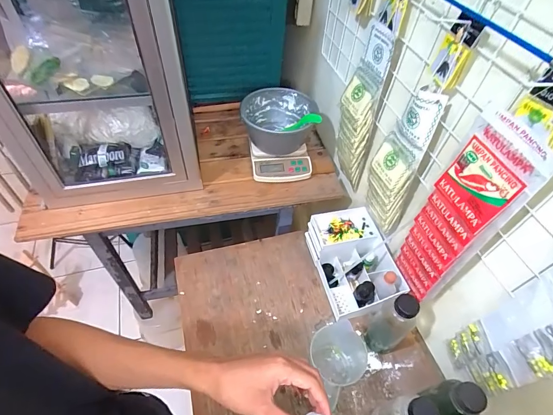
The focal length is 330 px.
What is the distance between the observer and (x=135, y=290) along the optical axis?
105.5cm

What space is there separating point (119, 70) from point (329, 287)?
0.653 meters

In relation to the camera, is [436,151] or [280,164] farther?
[280,164]

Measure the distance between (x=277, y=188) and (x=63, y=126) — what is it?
538mm

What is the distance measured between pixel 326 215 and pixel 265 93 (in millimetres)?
364

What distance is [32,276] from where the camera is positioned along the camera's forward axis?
1.068 feet

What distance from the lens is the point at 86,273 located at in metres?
1.549

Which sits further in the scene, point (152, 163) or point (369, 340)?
point (152, 163)

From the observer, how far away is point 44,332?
0.354 m

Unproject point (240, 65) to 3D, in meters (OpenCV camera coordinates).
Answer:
(-0.108, -0.429, 0.982)

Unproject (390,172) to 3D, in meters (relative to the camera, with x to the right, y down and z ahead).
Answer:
(0.213, -0.066, 0.607)

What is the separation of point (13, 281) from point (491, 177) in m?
0.548

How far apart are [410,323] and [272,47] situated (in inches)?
33.22

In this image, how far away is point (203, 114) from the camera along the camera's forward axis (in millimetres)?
1025

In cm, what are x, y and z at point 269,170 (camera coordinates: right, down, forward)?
(-1.9, -9.7, 85.1)

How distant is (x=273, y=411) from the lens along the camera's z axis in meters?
0.347

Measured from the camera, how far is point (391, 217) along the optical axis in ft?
2.225

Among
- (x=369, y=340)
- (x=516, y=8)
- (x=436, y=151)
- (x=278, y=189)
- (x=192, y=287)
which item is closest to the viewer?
(x=516, y=8)

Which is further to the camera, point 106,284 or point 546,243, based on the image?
point 106,284

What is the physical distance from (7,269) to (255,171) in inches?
23.79

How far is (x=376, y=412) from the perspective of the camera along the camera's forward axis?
61.3 centimetres

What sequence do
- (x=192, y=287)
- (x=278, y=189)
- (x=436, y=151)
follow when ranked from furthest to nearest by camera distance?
(x=278, y=189), (x=192, y=287), (x=436, y=151)

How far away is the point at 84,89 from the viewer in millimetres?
648
